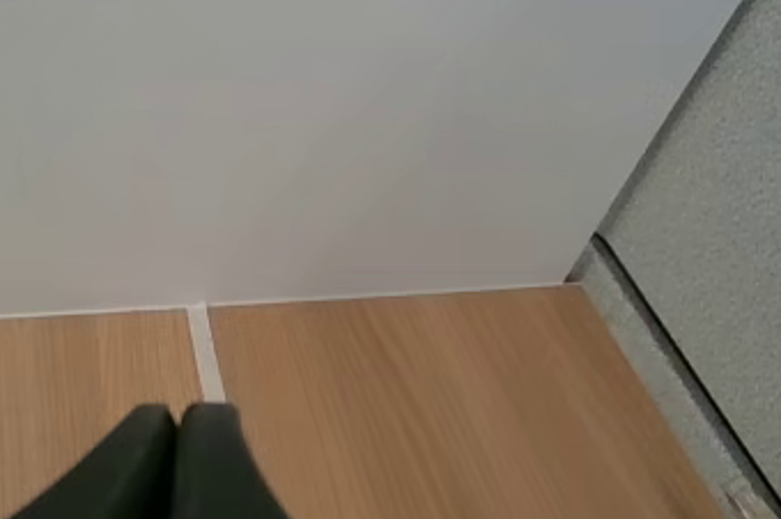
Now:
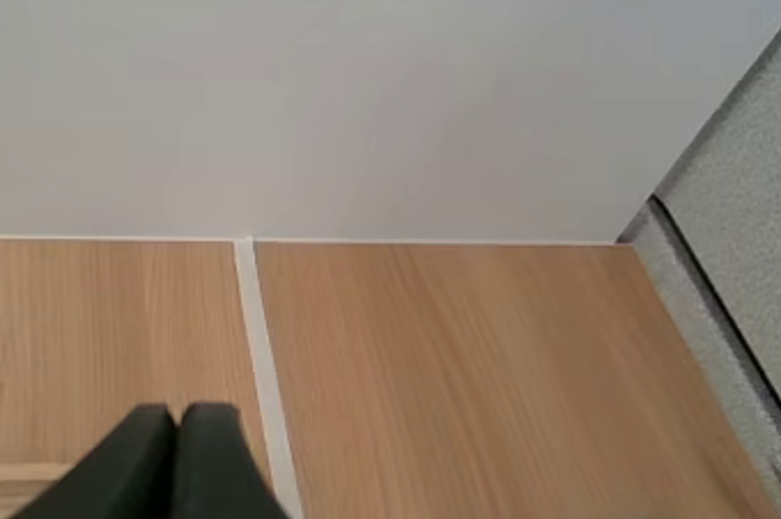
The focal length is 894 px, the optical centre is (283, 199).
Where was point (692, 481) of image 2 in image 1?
[654, 515]
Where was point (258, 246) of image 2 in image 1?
[212, 311]
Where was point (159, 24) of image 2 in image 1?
[96, 101]
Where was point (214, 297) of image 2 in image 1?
[170, 365]
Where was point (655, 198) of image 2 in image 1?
[598, 236]
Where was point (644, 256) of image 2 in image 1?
[592, 294]
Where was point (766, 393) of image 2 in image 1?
[718, 422]
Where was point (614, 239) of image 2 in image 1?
[562, 280]
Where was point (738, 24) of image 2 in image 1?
[657, 66]
